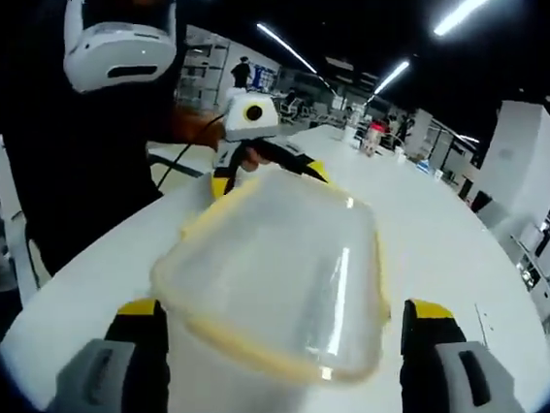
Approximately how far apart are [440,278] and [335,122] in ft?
19.355

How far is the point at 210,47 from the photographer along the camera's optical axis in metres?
3.230

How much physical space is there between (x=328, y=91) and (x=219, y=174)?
632.1 cm

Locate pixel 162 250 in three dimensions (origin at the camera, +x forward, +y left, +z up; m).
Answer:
(0.196, 0.123, -0.047)

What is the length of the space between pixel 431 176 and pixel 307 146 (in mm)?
1213

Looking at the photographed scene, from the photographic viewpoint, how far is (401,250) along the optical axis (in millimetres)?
306

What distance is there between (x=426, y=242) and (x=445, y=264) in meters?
0.068

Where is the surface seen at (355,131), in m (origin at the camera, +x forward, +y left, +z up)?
(1.185, -0.511, 0.488)

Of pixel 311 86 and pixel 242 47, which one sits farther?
pixel 311 86

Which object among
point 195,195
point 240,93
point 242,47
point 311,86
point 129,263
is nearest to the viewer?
point 129,263

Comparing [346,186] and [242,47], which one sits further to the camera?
[242,47]

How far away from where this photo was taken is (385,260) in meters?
0.273

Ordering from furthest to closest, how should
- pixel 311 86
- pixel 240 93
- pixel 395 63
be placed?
pixel 311 86 > pixel 395 63 > pixel 240 93

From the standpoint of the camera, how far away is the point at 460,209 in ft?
2.450

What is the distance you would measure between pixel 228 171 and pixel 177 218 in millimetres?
90

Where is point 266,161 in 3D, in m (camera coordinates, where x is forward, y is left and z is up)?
(0.322, 0.014, 0.072)

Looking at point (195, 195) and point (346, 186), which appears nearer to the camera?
point (195, 195)

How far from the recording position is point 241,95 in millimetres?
249

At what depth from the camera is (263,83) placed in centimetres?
514.9

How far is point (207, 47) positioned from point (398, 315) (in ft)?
15.886

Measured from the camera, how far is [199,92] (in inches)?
148.89

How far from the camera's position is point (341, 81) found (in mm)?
5114

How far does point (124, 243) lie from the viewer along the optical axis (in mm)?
184
